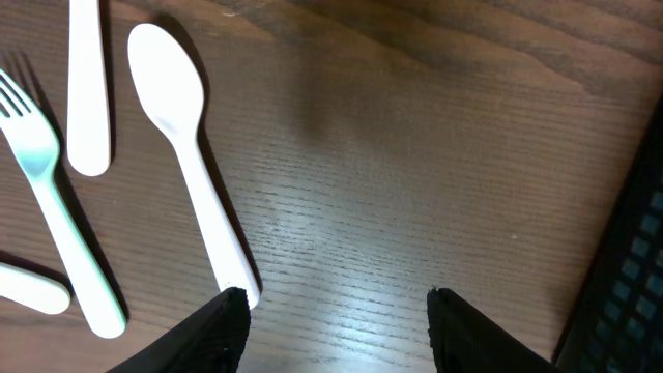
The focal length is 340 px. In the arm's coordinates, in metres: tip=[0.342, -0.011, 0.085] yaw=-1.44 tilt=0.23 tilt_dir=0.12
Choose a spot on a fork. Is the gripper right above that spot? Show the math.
Fork: at (26, 127)
Going straight down, the gripper lands at: (332, 209)
Gap right in the image ≈ -0.163 m
Gap up in the image ≈ 0.044 m
Image right, in the arm's axes = (cos(yaw), sin(yaw)) = (cos(-1.44), sin(-1.44)) = (0.130, -0.991)
Image up, in the arm's axes = (-sin(yaw), cos(yaw)) = (0.991, 0.130)
Move = gap right * image right + gap up * image up = -0.163 * (0.130, -0.991) + 0.044 * (0.991, 0.130) = (0.022, 0.167) m
Goal = tip + move = (0.342, -0.011) + (0.022, 0.167) = (0.364, 0.156) m
Distance to move = sqrt(0.022^2 + 0.167^2) = 0.168 m
Lined up (within 0.02 m)? 0.168 >= 0.02, so no
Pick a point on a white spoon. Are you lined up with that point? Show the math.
White spoon: at (31, 289)
Going straight down, the gripper lands at: (332, 209)
Gap right in the image ≈ -0.180 m
Gap up in the image ≈ -0.052 m
Image right, in the arm's axes = (cos(yaw), sin(yaw)) = (cos(-1.44), sin(-1.44)) = (0.130, -0.991)
Image up, in the arm's axes = (-sin(yaw), cos(yaw)) = (0.991, 0.130)
Move = gap right * image right + gap up * image up = -0.180 * (0.130, -0.991) + (-0.052) * (0.991, 0.130) = (-0.075, 0.172) m
Goal = tip + move = (0.342, -0.011) + (-0.075, 0.172) = (0.267, 0.161) m
Distance to move = sqrt((-0.075)^2 + 0.172^2) = 0.188 m
Lined up (within 0.02 m)? 0.188 >= 0.02, so no
